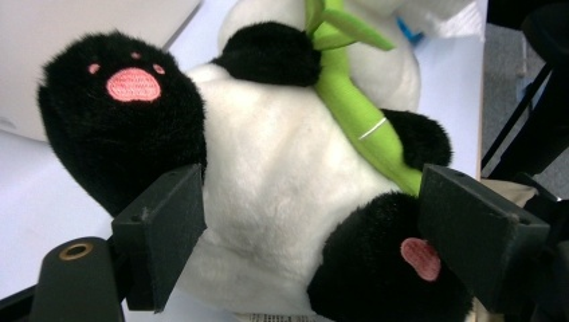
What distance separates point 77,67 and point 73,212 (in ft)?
0.532

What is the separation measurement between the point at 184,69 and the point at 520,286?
0.289m

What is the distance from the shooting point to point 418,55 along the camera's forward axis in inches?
12.07

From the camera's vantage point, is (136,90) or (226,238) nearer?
(136,90)

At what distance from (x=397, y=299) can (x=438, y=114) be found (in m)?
0.221

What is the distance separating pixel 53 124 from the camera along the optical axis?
3.35 inches

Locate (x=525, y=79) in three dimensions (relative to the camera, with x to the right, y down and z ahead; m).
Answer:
(1.101, -0.373, 1.321)

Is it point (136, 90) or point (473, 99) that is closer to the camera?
point (136, 90)

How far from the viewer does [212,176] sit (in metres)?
0.108

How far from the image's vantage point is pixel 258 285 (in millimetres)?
117

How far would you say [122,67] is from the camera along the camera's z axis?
0.286 ft

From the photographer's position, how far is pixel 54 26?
17.6 cm

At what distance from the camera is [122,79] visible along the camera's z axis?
0.086m

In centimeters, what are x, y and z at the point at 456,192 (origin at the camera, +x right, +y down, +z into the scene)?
(4.4, 0.8, 7.4)

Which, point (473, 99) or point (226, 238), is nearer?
point (226, 238)

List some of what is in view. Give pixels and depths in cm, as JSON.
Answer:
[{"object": "green bamboo stalk", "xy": [348, 101], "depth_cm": 12.4}]

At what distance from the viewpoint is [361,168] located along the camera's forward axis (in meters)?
0.119

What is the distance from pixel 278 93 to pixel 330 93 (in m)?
0.023
